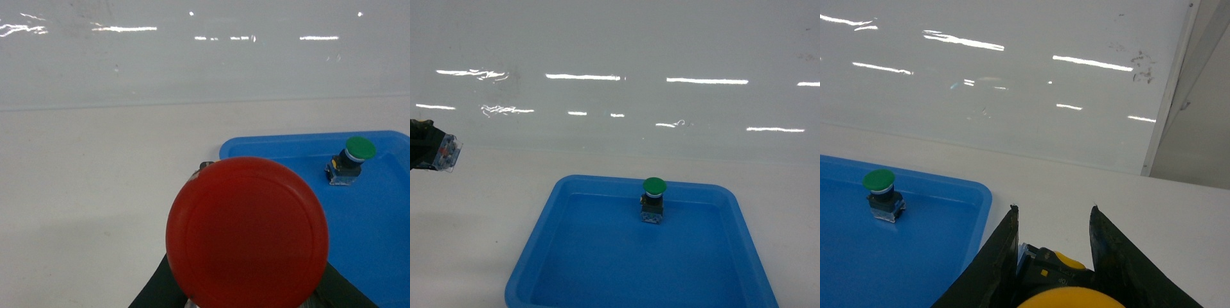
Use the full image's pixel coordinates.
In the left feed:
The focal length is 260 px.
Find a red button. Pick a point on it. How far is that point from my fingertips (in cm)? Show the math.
Where the fingertips would meet: at (234, 220), depth ≈ 10.0 cm
Red button: at (248, 233), depth ≈ 6.3 cm
Ahead = object depth - fingertip depth = 6.3 - 10.0 = -3.7 cm
Right of the fingertips ≈ 0.0 cm
Down from the fingertips ≈ -0.5 cm
Straight-line distance = √(ahead² + right² + down²) = √((-3.7)² + 0.0² + (-0.5)²) = 3.7 cm
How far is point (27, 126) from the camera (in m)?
0.440
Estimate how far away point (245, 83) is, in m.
0.506
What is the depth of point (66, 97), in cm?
46.5
